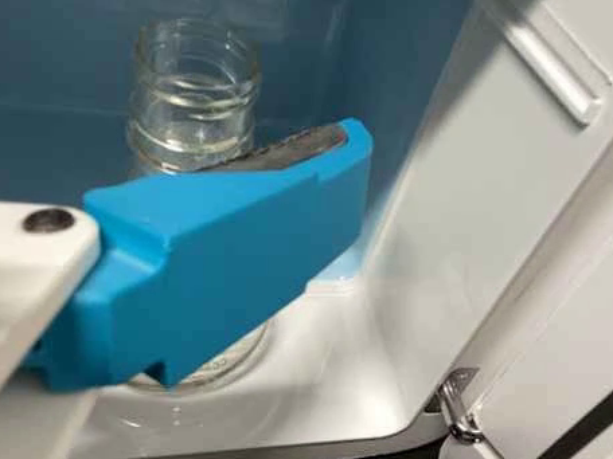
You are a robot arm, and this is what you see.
Q: How far would I have to move to get from the shiny metal hinge seen at column 457, row 410 to the surface at column 179, row 128 in a straight line? Answer in a sentence.
A: From the shiny metal hinge seen at column 457, row 410 to the surface at column 179, row 128 it is 14.7 centimeters.
Q: So how far away from us is the flask seen at column 191, row 91 in this picture? Answer in a sentence.
A: Looking through the camera, the flask seen at column 191, row 91 is about 15.7 centimeters away.
Q: Which is nearest the camera out of the surface at column 351, row 330 and the shiny metal hinge seen at column 457, row 410? Answer in a sentence.
A: The surface at column 351, row 330 and the shiny metal hinge seen at column 457, row 410 differ in depth, and the closer of them is the shiny metal hinge seen at column 457, row 410.
Q: please estimate depth for the surface at column 455, row 113
Answer in a sentence.
A: Looking through the camera, the surface at column 455, row 113 is about 20.9 centimeters away.
Q: What's the spatial distance between the surface at column 45, row 98 and the flask seen at column 191, row 91? Answer in a sentence.
A: The actual distance between the surface at column 45, row 98 and the flask seen at column 191, row 91 is close to 21.8 centimeters.
Q: The surface at column 102, row 61 to the surface at column 455, row 113, how far? Answer in a sentence.
A: From the surface at column 102, row 61 to the surface at column 455, row 113 it is 21.1 centimeters.
Q: How far is the surface at column 385, row 77 away from the surface at column 351, row 330? Answer in a sentence.
A: The segment joining the surface at column 385, row 77 and the surface at column 351, row 330 has a length of 12.2 centimeters.
Q: Depth-wise, the surface at column 323, row 444 or the surface at column 45, row 98: which comes first? Answer in a sentence.
A: From the camera's viewpoint, the closer of the surface at column 323, row 444 and the surface at column 45, row 98 is the surface at column 323, row 444.
